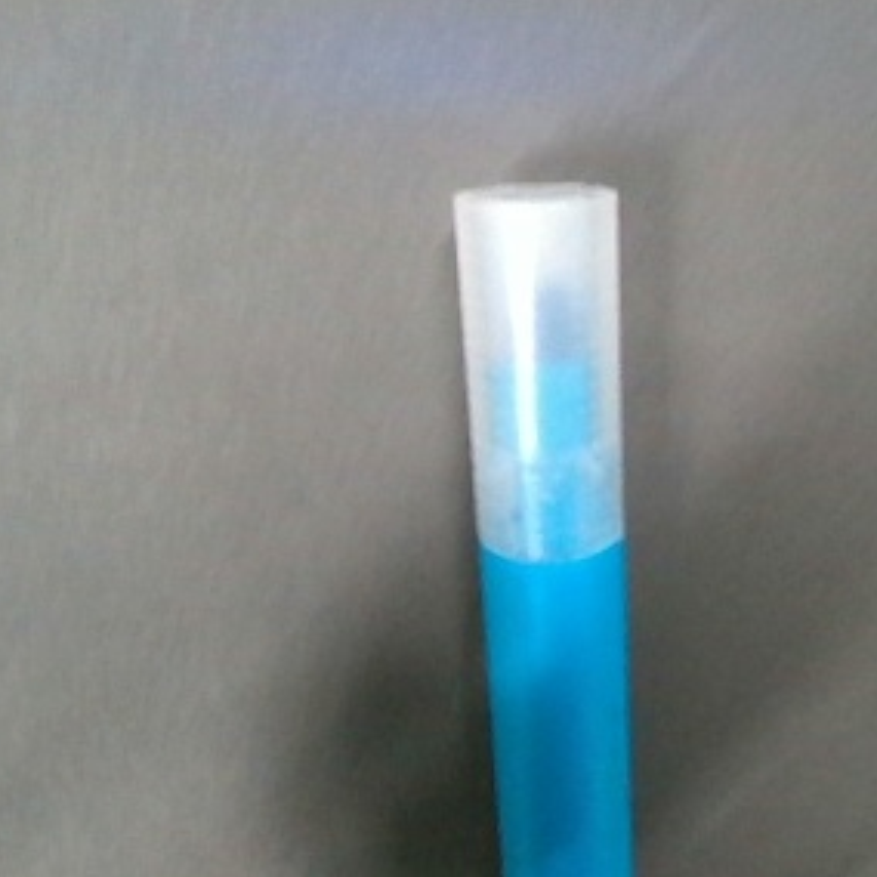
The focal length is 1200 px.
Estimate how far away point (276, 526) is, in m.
0.13
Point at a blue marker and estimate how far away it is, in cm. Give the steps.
Position in the image: (560, 739)
Opposite edges: (489, 711), (630, 703)
Span in the image = √((630 − 489)² + (711 − 703)²) = 141 px
Real span ≈ 1.5 cm
Distance from the camera = focal length × real span / span in the image = 1200 × 1.5 / 141 = 12.8 cm
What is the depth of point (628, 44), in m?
0.12
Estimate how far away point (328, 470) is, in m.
0.13
